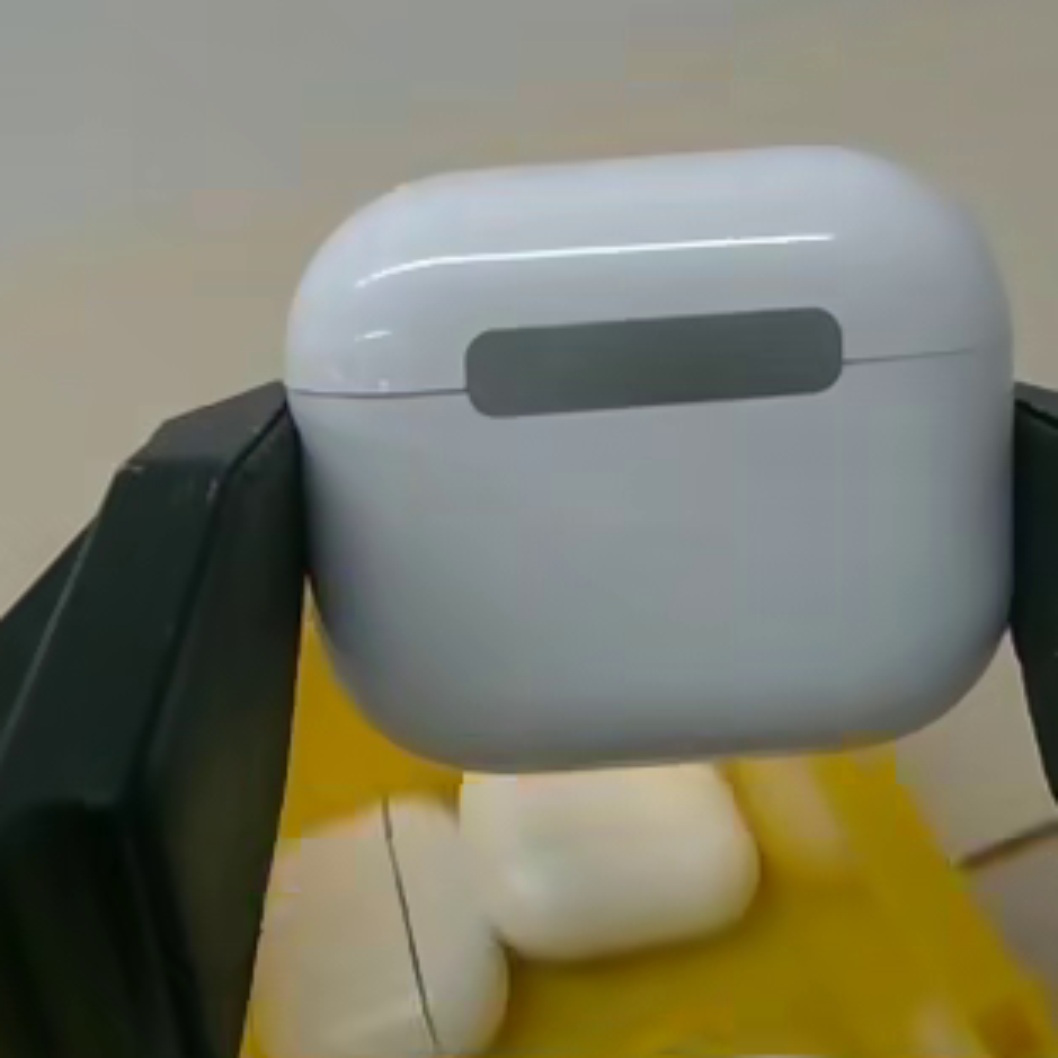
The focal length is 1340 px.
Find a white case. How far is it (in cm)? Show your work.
Location: (650, 447)
Edge pixels: (306, 485), (1008, 433)
Apparent size = sqrt((1008 - 306)^2 + (485 - 433)^2) = 704 px
Actual size: about 4.7 cm
Distance = focal length * actual size / apparent size = 1340 * 4.7 / 704 = 8.9 cm
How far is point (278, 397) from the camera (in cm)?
9.5
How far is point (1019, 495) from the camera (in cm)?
9.2
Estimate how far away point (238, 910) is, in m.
0.074
